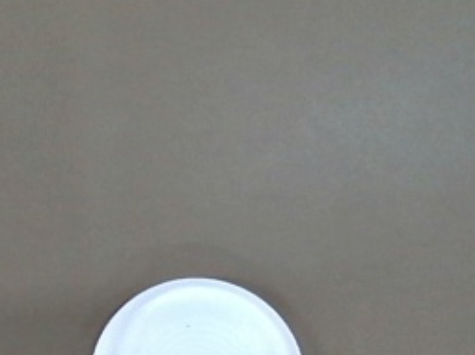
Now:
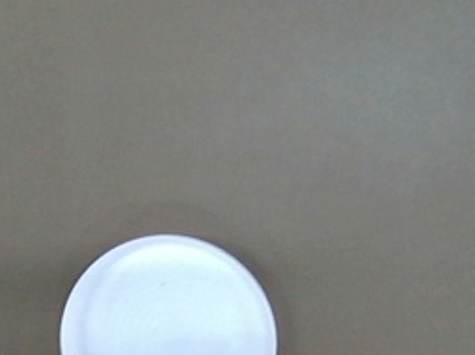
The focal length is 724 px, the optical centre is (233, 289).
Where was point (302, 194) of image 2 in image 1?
[321, 228]
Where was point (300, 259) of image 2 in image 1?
[323, 292]
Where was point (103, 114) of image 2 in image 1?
[120, 162]
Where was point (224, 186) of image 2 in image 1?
[243, 226]
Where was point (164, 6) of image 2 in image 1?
[174, 54]
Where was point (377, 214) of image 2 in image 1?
[395, 244]
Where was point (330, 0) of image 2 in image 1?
[336, 40]
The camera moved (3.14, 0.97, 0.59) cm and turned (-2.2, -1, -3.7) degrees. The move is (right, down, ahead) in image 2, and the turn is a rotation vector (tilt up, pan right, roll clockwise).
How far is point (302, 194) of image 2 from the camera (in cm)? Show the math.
Match in image 1: (321, 228)
Lens distortion: small
Corrected for the turn = (321, 228) rotated by (2.2, 1, 3.7) degrees = (339, 206)
Shift in x = 339 - 302 = 37 px
Pixels from centre = 339 - 233 = 106 px
Depth = (focal length * move right - pixels from centre * move ahead) / shift = (724 * 3.14 - 106 * 0.59) / 37 = (2273.36 - 62.54) / 37 = 2210.82 / 37 = 59.8 cm
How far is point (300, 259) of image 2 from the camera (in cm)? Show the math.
Match in image 1: (323, 292)
Lens distortion: small
Corrected for the turn = (323, 292) rotated by (2.2, 1, 3.7) degrees = (336, 270)
Shift in x = 336 - 300 = 36 px
Pixels from centre = 336 - 233 = 103 px
Depth = (focal length * move right - pixels from centre * move ahead) / shift = (724 * 3.14 - 103 * 0.59) / 36 = (2273.36 - 60.77) / 36 = 2212.59 / 36 = 61.5 cm
